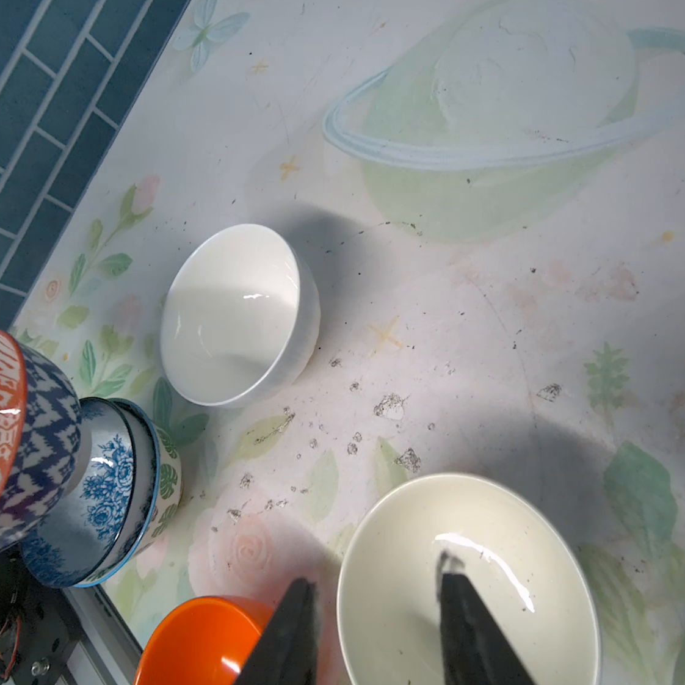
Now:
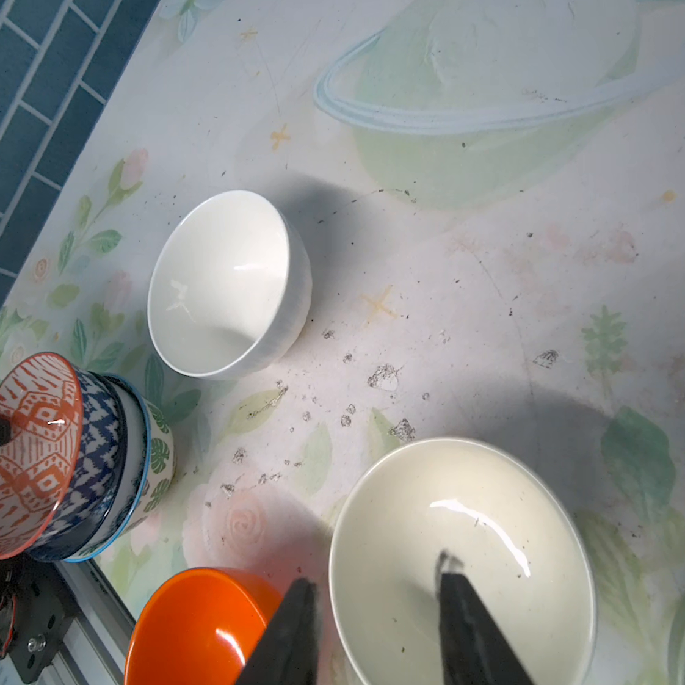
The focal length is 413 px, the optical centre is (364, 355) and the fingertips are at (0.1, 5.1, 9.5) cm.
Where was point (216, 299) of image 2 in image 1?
[226, 327]
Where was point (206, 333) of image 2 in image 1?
[216, 360]
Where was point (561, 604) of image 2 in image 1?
[565, 639]
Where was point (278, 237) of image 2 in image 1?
[287, 267]
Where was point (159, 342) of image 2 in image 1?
[170, 369]
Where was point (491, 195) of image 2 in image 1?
[495, 230]
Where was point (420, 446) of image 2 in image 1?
[426, 481]
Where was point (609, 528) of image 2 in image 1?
[612, 562]
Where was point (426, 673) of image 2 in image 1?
out of view
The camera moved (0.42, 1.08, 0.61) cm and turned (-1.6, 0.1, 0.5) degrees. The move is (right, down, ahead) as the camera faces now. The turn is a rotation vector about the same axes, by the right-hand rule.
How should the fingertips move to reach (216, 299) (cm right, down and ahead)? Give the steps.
Match in image 1: (226, 327)
Lens distortion: small, but non-square pixels can throw off triangulation
Estimated depth ≈ 31.6 cm
Right of the camera ≈ -11.4 cm
Down from the camera ≈ -4.0 cm
From the fingertips = (right, down, depth) − fingertips = (-11.4, -4.0, 31.6) − (0.1, 5.1, 9.5) = (-11.5, -9.1, 22.1) cm
Between the fingers? no
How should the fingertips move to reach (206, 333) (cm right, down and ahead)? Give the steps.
Match in image 1: (216, 360)
Lens distortion: small, but non-square pixels can throw off triangulation
Estimated depth ≈ 30.7 cm
Right of the camera = (x − centre x) × depth / focal length = (206 − 364) × 30.7 / 413 = -11.7 cm
Down from the camera = (y − centre y) × depth / focal length = (333 − 355) × 30.7 / 413 = -1.6 cm
From the fingertips = (right, down, depth) − fingertips = (-11.7, -1.6, 30.7) − (0.1, 5.1, 9.5) = (-11.8, -6.7, 21.2) cm
Between the fingers? no
